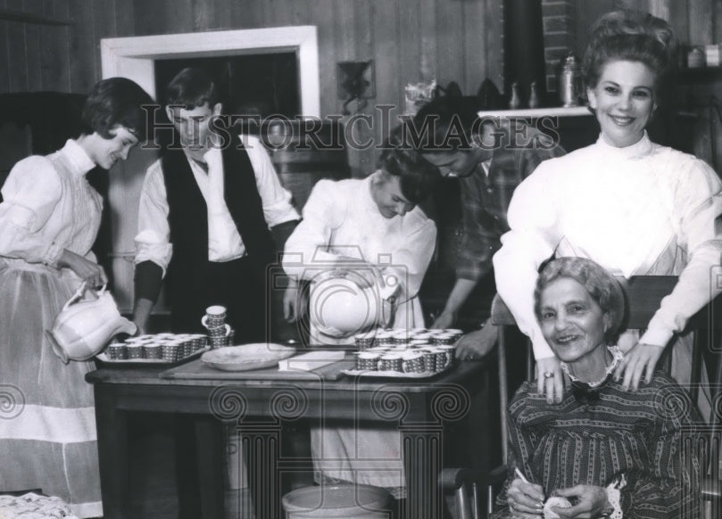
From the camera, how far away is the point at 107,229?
3.96 meters

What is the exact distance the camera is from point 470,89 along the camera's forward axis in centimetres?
378

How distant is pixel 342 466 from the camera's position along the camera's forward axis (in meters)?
4.07

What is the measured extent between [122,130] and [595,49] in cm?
163

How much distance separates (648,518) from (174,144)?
6.64ft

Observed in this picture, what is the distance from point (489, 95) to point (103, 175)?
53.6 inches

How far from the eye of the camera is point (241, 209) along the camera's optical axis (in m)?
3.97

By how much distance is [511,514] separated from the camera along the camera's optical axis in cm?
307

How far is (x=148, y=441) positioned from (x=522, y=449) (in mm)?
1676

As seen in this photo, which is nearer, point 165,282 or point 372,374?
point 372,374

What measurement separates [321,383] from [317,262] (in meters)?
0.61

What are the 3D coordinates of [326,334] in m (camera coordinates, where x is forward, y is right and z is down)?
(3.83, -0.12, 0.26)

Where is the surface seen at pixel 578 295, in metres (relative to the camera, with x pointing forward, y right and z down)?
(3.21, 0.62, 0.10)

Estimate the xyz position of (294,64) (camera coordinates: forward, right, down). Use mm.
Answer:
(3853, -225, -664)

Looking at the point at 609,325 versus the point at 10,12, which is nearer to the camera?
the point at 609,325

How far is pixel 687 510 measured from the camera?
3.04 metres

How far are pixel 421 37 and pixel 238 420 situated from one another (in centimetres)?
152

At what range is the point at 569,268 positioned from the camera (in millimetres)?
3282

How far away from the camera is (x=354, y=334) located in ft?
12.4

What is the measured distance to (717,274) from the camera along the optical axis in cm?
345
